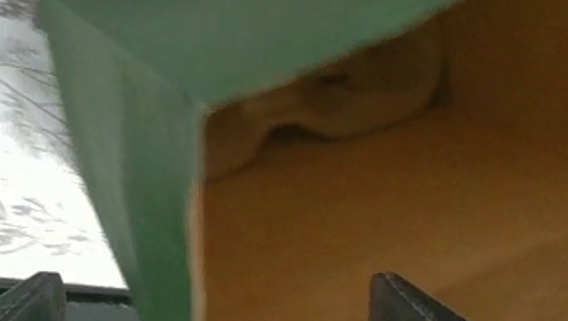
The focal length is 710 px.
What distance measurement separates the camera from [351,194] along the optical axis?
0.32 metres

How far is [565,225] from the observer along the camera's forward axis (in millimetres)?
268

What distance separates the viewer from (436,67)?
38.3 cm

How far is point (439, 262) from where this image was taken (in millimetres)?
259

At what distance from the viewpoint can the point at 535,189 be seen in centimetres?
29.6

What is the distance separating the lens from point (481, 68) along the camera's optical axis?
361 mm

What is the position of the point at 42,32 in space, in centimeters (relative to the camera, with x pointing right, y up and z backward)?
(-12.9, 6.8, -37.1)

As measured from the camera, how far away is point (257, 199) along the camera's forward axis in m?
0.33

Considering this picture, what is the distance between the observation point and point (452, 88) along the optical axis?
1.252ft

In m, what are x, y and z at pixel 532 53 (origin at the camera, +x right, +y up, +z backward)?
(0.110, 0.047, -0.328)

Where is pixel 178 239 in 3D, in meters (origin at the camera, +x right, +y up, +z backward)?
(-0.024, -0.017, -0.155)

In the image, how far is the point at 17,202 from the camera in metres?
0.39
